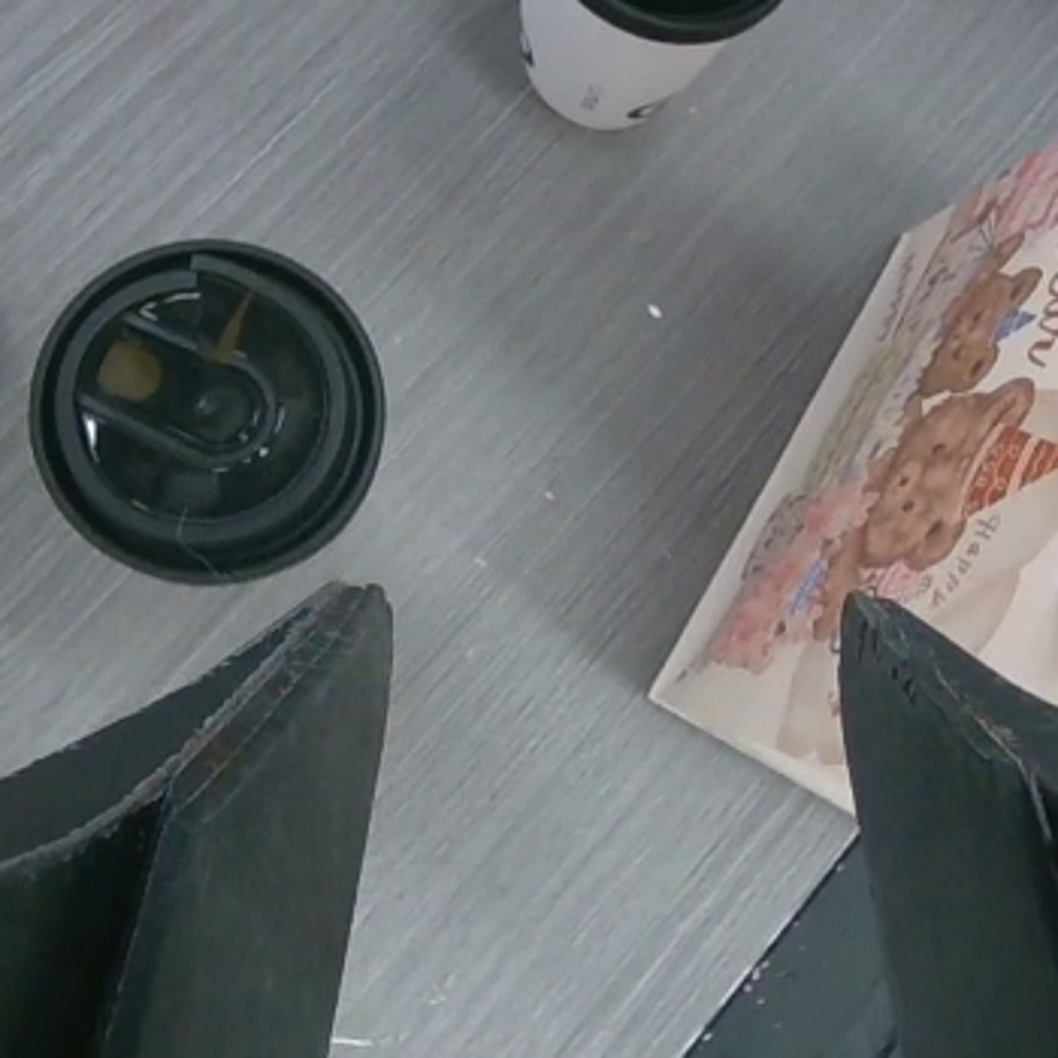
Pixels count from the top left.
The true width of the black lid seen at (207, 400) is 8.6 cm.
